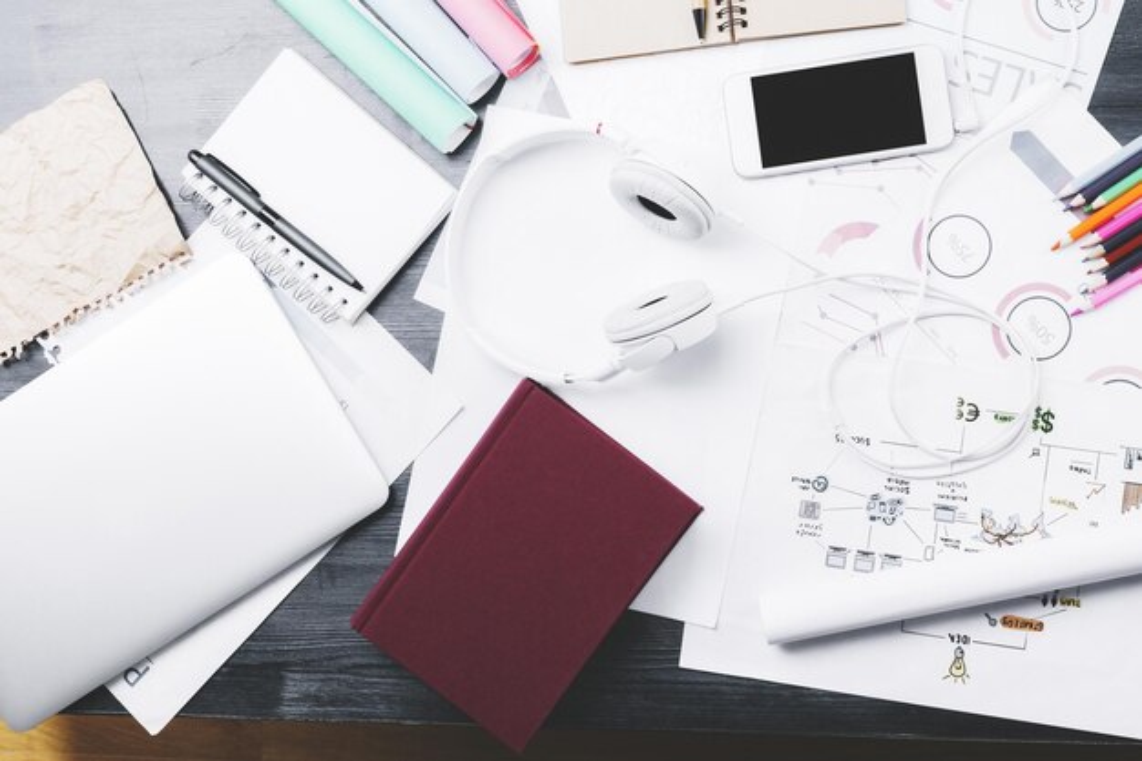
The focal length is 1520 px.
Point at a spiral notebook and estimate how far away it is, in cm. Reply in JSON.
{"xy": [321, 188], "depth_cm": 99.2}
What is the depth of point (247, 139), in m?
0.998
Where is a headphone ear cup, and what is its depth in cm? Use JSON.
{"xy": [661, 199], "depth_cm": 92.2}
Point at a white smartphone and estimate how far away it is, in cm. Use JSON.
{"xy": [840, 112], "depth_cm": 96.5}
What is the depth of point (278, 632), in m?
0.991
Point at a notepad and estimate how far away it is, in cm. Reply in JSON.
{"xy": [524, 562], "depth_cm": 93.7}
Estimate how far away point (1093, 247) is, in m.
0.952
